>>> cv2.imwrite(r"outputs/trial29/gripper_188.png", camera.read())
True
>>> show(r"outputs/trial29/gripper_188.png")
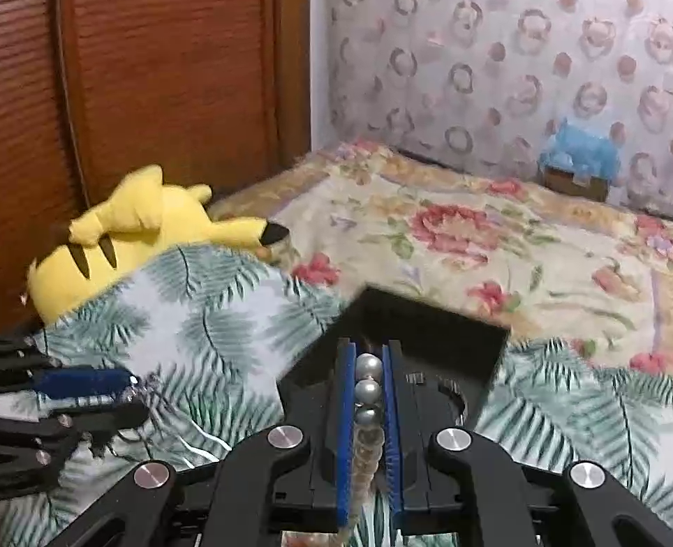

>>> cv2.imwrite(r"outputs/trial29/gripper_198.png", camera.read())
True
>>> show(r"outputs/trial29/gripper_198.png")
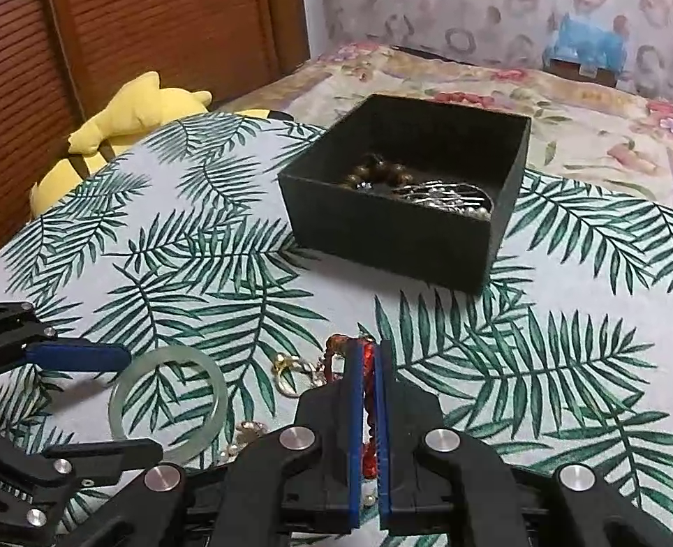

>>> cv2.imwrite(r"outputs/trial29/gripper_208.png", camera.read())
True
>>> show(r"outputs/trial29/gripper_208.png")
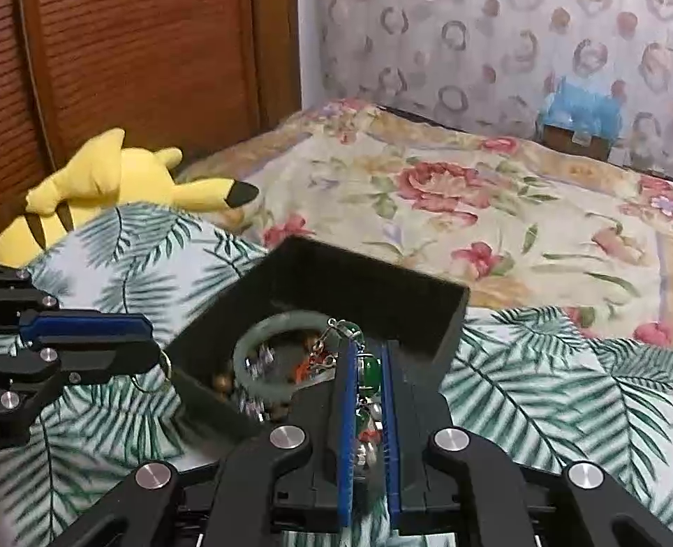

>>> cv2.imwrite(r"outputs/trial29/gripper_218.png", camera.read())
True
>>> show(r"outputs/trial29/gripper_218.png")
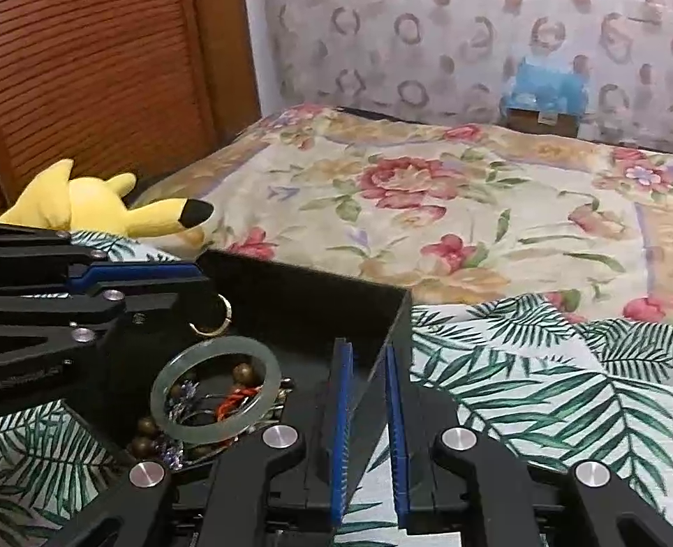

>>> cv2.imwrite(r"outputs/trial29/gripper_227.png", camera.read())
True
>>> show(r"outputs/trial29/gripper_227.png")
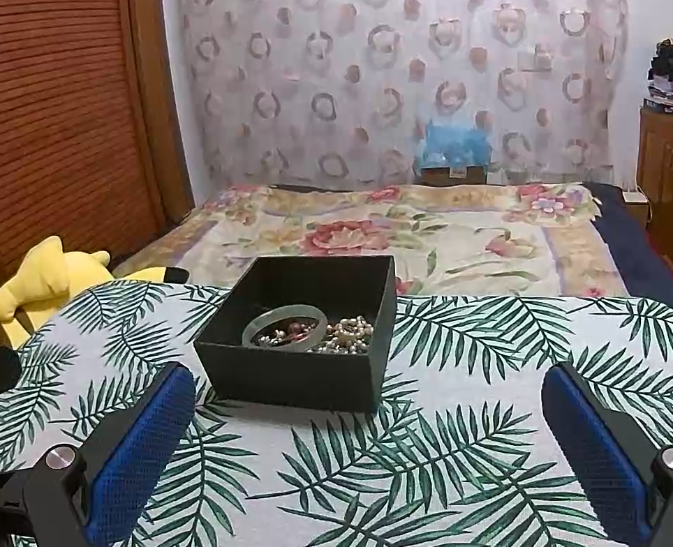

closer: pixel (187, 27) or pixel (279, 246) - pixel (279, 246)
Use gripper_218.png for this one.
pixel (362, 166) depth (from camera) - 113 centimeters
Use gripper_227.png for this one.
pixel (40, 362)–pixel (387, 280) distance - 38 centimeters
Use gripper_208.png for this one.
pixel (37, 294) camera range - 16 centimeters
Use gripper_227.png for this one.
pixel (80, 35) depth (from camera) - 96 centimeters
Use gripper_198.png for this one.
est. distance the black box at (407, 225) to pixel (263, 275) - 10 centimeters
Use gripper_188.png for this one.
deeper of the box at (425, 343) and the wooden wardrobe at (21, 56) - the wooden wardrobe
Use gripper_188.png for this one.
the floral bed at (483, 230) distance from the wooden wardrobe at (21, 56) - 124 centimeters
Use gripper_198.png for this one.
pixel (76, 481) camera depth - 14 centimeters
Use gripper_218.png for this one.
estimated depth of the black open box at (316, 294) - 22 centimeters
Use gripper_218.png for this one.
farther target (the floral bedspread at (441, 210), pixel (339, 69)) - pixel (339, 69)
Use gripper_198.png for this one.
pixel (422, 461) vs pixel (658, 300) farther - pixel (658, 300)
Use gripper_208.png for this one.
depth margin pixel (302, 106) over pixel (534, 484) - 233 centimeters
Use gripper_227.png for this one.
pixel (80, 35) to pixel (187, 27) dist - 126 centimeters
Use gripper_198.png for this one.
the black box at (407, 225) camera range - 22 centimeters
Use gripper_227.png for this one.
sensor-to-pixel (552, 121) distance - 180 centimeters
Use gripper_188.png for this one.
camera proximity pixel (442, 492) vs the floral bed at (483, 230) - pixel (442, 492)
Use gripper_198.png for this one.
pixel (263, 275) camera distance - 27 centimeters
